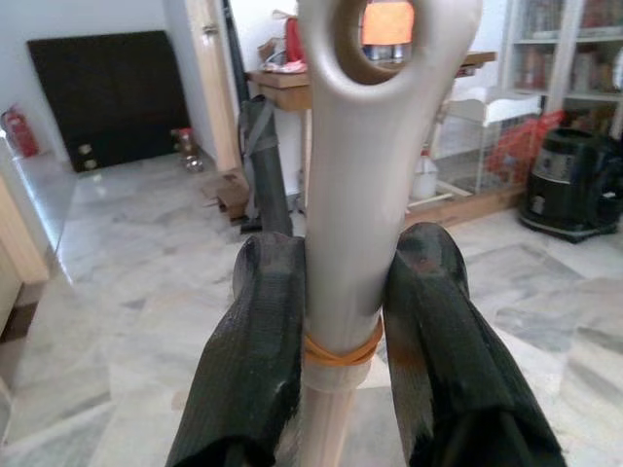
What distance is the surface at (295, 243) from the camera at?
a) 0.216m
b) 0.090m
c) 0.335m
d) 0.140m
b)
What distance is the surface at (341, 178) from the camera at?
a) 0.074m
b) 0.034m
a)
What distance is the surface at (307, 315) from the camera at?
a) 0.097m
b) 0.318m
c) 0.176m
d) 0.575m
a)
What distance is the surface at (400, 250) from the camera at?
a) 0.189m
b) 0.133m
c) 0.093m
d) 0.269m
c)
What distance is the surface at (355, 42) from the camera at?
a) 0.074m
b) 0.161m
a)
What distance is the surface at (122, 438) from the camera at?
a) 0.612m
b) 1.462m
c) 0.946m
c)
